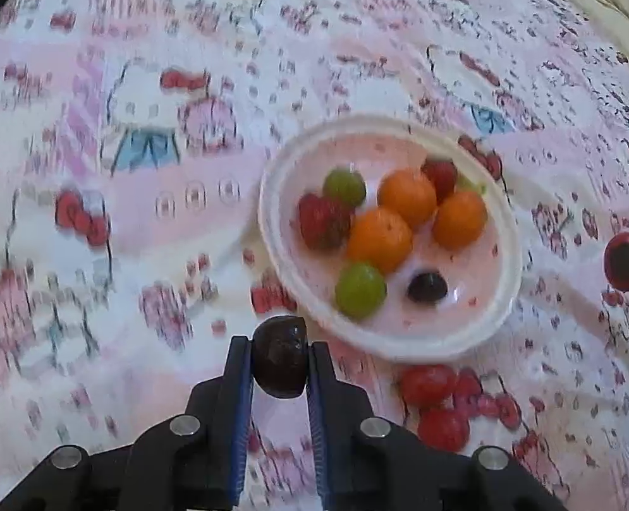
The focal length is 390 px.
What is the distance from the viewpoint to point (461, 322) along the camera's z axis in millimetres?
248

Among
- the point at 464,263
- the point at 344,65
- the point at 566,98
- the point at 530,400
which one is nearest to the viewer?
the point at 530,400

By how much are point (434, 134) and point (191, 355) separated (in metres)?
0.257

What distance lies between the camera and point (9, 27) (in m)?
0.237

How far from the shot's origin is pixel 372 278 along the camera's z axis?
0.230 metres

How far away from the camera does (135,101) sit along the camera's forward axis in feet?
0.917

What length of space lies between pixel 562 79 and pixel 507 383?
0.442 metres

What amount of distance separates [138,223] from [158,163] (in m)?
0.047

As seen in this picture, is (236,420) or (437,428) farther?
(437,428)

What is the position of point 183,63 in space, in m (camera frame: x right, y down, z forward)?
(-0.117, -0.177, 0.312)

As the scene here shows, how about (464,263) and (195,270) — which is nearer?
(195,270)

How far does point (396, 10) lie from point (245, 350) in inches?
19.11

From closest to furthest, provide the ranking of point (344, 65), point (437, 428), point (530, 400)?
point (437, 428)
point (530, 400)
point (344, 65)

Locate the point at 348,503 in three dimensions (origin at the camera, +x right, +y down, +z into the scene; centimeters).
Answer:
(0.8, 4.8, 6.5)

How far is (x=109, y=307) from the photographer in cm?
21.2

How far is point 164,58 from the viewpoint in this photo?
31.0cm

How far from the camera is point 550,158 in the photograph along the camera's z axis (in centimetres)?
33.8

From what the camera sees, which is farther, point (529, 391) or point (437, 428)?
point (529, 391)

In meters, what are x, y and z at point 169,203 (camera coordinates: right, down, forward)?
(-0.097, -0.035, 0.248)

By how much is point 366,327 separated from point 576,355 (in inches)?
7.21

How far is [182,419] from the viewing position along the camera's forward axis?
0.077 m

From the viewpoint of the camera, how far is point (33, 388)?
0.520ft

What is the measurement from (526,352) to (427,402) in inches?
4.07
